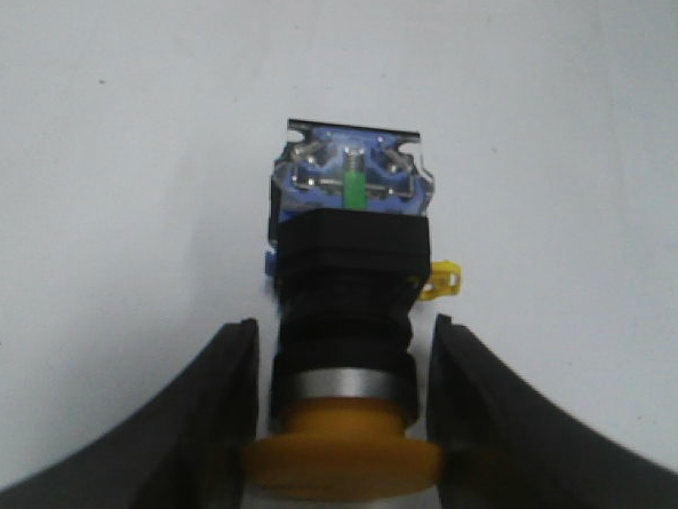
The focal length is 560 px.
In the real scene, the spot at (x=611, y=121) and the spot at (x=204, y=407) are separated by 163 mm, point to point.
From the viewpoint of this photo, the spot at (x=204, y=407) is 87 mm away.
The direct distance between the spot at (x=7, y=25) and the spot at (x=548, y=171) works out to 175 mm.
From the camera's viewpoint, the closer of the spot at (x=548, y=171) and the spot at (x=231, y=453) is the spot at (x=231, y=453).
